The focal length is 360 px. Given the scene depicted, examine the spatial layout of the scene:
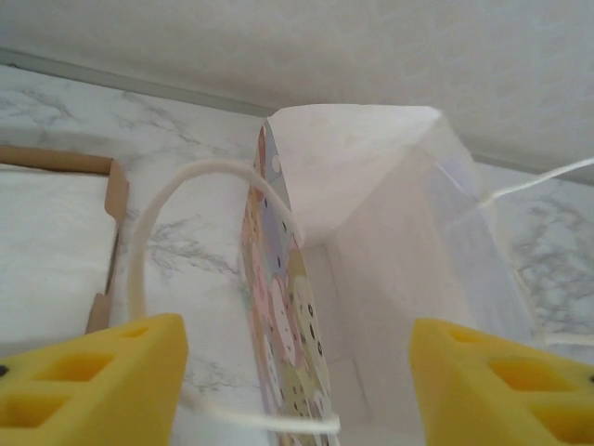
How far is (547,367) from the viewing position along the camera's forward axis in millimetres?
65

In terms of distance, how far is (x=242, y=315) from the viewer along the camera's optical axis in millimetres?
411

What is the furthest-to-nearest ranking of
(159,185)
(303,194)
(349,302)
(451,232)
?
(159,185)
(349,302)
(303,194)
(451,232)

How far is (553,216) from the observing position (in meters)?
0.556

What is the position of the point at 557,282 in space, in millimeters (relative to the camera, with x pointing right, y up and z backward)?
(373, -86, -512)

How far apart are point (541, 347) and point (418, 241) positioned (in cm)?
10.5

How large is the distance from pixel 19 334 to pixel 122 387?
36.6 cm

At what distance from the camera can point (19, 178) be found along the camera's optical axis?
38.7cm

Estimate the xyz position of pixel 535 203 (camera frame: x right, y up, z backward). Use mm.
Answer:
(371, 29, -558)

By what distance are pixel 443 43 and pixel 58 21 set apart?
458mm

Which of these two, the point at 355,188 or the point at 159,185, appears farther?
the point at 159,185

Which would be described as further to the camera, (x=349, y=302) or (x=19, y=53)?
(x=19, y=53)

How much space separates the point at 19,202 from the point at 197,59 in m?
0.267

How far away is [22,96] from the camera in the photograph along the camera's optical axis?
0.457m

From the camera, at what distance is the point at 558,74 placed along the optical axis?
42.5cm

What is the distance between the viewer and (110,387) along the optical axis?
0.059 meters

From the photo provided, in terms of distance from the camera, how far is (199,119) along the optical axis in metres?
0.494
